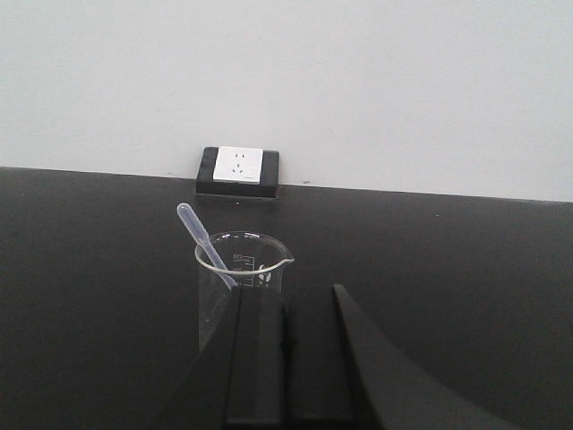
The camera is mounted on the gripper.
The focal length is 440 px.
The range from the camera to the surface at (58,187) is 78.7 cm.
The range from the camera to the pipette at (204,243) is 36.6 cm.
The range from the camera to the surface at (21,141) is 86.8 cm.
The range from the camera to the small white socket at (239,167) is 81.8 cm.
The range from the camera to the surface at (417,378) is 7.6 cm.
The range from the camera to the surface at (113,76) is 82.2 cm.
